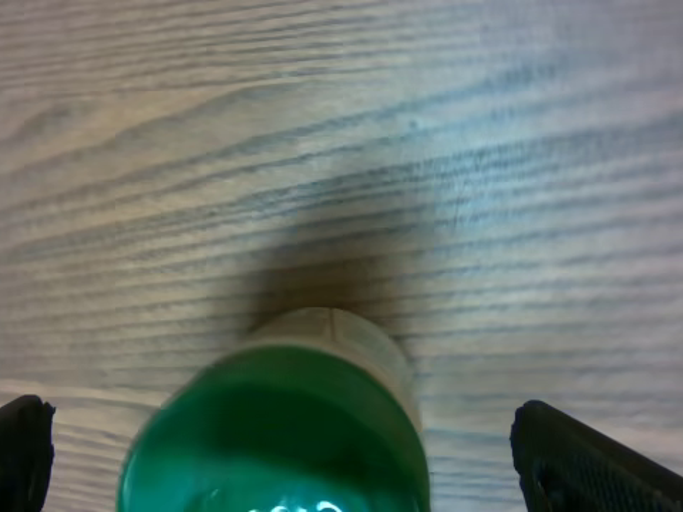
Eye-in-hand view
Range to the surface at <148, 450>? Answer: Roughly 8.6 centimetres from the viewpoint.
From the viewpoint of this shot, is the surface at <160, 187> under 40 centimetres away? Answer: Yes.
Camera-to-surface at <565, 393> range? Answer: Roughly 16.6 centimetres from the viewpoint.
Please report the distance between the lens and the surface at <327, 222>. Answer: Estimated at 17.2 centimetres.
